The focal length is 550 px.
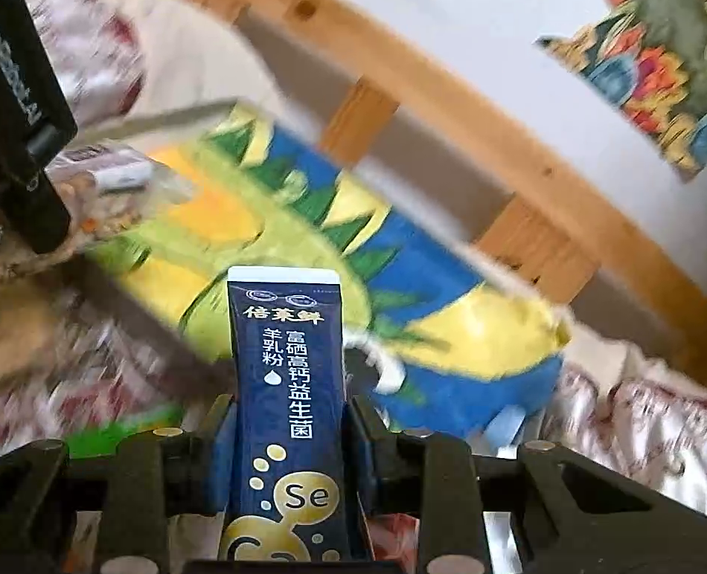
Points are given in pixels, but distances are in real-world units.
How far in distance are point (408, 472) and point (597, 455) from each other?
1.137 feet

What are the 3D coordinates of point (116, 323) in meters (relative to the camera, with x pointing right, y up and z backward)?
(-0.129, -0.021, -0.285)

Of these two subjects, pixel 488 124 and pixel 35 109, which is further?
pixel 488 124

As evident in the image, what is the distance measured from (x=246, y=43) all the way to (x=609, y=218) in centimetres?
41.0

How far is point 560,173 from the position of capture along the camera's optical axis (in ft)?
1.688

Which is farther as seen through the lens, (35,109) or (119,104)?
(119,104)

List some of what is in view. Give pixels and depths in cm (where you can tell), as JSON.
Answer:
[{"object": "snack bar", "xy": [109, 184], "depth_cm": 20.9}, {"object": "green stick", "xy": [117, 430]}, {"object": "wooden rail", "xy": [437, 91], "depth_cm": 50.9}, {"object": "dark blue stick packet", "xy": [288, 359], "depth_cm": 14.4}, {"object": "tray", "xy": [170, 123], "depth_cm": 42.1}]

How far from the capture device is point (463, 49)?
1.820 feet

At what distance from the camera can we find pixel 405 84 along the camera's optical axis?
1.683 ft

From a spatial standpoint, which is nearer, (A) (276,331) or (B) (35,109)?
(B) (35,109)

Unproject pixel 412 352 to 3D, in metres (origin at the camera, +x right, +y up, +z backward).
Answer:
(0.043, -0.047, -0.398)

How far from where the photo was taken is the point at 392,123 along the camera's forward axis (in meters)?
0.546

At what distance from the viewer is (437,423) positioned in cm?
35.4

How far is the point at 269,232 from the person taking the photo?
41.8cm

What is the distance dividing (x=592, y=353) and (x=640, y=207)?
0.211 meters

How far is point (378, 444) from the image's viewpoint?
4.38 inches

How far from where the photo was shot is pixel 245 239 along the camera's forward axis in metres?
0.399

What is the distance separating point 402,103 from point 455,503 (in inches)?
19.42
